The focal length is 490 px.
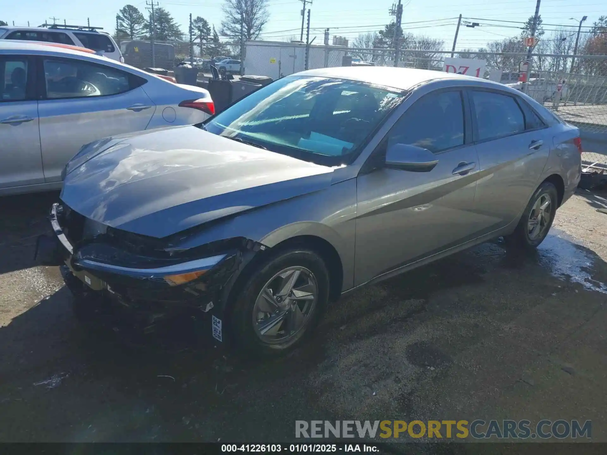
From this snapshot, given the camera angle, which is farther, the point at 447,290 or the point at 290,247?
the point at 447,290

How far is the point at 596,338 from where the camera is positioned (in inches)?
143

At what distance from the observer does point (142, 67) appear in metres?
20.2

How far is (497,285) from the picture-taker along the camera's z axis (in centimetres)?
440

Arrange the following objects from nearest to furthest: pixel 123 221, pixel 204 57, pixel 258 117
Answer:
pixel 123 221
pixel 258 117
pixel 204 57

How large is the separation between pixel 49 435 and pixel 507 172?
12.5ft

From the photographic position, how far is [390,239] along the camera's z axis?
3.41 metres

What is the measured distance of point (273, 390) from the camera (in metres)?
2.79

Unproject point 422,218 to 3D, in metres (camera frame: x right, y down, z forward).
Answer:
(0.86, -0.06, 3.58)

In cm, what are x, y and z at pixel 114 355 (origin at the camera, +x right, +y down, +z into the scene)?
(-113, 77, 296)

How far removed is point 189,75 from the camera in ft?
48.5

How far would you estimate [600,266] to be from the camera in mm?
4980

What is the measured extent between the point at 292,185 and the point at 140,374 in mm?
1397

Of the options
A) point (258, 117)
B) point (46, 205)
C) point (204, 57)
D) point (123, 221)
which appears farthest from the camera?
point (204, 57)

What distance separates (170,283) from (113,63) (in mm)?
3831

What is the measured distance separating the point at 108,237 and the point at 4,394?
100 cm

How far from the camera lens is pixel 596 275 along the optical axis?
15.7ft

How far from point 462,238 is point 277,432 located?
2373 mm

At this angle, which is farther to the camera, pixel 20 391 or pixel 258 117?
pixel 258 117

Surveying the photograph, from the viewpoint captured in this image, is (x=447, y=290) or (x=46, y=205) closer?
(x=447, y=290)

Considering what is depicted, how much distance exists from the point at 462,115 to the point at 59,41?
451 inches

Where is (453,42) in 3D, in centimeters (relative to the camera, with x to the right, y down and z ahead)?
(929, -1142, 3038)

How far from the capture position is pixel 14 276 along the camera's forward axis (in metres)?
3.82
